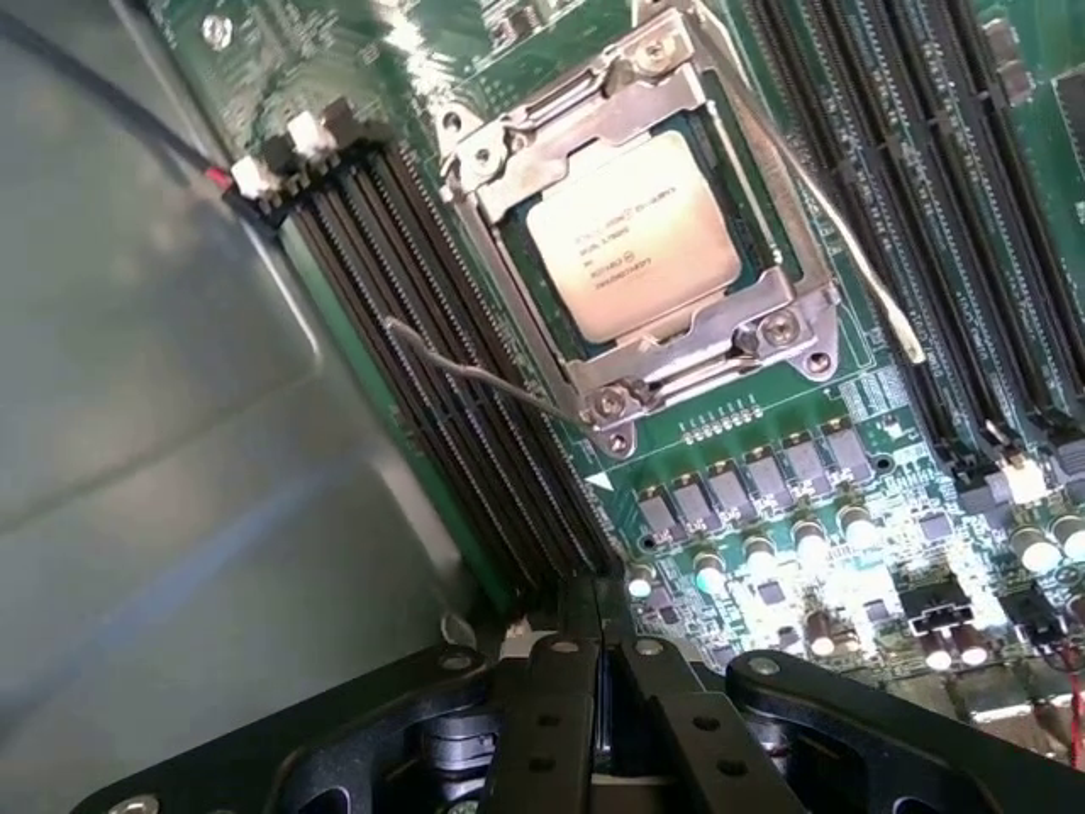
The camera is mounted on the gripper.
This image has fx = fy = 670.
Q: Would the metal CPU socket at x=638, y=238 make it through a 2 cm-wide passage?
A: no
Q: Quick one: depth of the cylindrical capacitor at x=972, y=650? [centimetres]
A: approximately 17.0 cm
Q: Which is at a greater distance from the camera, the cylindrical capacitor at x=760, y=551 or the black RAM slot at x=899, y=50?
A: the cylindrical capacitor
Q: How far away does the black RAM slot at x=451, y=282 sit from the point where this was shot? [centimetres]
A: approximately 18.0 cm
